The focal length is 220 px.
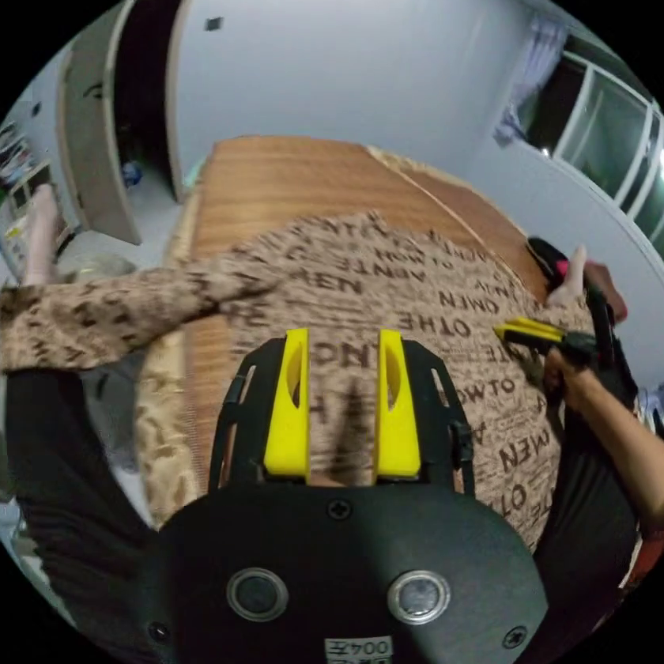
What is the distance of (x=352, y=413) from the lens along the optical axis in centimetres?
26.4

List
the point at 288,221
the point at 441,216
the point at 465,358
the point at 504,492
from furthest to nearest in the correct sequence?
the point at 441,216 → the point at 288,221 → the point at 465,358 → the point at 504,492

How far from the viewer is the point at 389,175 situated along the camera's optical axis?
86.5 cm

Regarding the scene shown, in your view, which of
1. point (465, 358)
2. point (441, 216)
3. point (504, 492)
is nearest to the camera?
point (504, 492)

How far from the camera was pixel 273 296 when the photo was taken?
321 millimetres

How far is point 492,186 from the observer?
1.674 meters

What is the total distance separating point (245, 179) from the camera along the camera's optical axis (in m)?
0.586

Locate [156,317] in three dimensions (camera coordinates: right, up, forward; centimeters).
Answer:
(-24.4, 2.1, 25.5)

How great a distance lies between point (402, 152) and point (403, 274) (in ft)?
6.782

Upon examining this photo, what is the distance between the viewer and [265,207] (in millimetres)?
496

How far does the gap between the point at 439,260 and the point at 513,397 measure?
1.202 feet

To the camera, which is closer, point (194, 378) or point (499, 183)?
point (194, 378)

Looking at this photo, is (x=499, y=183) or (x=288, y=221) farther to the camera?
(x=499, y=183)

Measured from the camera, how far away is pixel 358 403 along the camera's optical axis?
274 millimetres

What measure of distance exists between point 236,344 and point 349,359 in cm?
15.4

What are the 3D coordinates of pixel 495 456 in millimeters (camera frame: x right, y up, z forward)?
(255, -195, 258)

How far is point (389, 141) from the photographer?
5.114 feet

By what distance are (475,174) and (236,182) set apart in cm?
261.4

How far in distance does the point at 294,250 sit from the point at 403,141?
213.8 centimetres

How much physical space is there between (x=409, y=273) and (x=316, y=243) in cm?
20.5

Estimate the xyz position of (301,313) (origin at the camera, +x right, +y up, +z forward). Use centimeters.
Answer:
(-4.4, 2.7, 32.2)

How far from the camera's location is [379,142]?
156.2cm

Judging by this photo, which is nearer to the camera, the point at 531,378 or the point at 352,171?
the point at 531,378
